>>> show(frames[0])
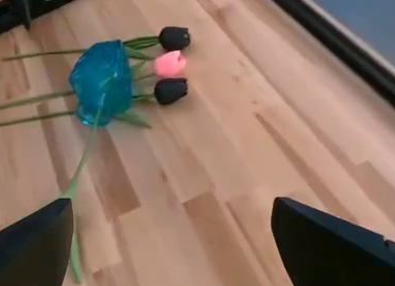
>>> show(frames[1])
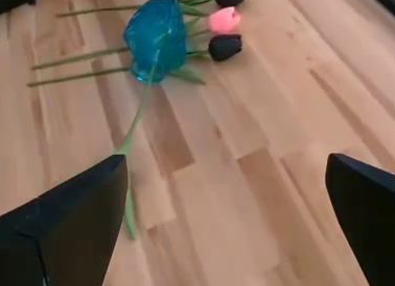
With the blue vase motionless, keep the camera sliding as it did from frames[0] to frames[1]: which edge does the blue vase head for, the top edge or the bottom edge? the top edge
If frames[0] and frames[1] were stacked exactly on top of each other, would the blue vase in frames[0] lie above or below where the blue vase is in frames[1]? below
